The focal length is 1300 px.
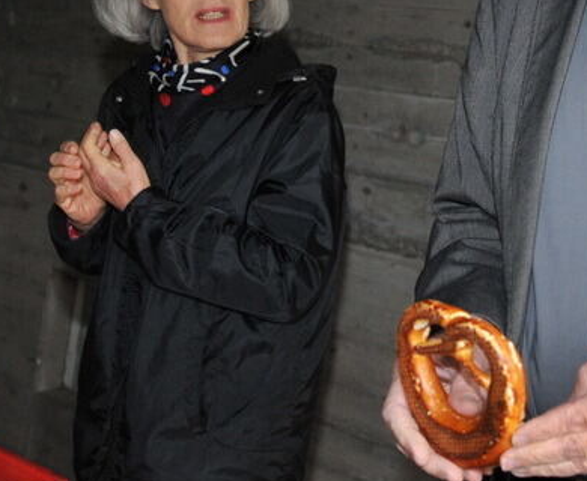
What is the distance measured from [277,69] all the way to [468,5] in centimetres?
138

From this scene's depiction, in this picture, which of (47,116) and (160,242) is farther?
(47,116)

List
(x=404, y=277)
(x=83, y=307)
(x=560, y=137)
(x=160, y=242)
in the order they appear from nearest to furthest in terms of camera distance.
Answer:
(x=560, y=137)
(x=160, y=242)
(x=404, y=277)
(x=83, y=307)

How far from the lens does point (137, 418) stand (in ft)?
7.55

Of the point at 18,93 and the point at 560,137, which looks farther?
the point at 18,93

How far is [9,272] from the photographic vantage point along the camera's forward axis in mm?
5155

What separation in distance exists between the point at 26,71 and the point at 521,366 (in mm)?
4057

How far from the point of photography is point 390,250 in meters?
3.79

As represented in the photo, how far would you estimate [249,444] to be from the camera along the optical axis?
2.31 metres

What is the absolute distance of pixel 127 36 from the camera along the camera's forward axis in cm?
280

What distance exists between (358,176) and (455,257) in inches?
89.3

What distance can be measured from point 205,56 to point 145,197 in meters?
0.43

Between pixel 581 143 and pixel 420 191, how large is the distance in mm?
2227

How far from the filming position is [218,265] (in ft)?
7.27

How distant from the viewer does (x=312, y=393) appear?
2.42 meters

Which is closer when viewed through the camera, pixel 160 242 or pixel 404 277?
pixel 160 242

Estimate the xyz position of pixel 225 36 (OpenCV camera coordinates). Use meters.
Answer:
(-0.13, -0.40, 2.52)

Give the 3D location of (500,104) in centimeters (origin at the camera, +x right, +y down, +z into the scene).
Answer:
(26, -17, 162)

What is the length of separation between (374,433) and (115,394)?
1634mm

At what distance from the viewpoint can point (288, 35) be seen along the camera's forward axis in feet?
13.6

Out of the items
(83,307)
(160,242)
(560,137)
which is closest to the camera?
(560,137)

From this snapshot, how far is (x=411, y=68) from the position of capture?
3759mm

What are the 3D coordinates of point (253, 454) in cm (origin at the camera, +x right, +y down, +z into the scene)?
(-7, 37, 231)
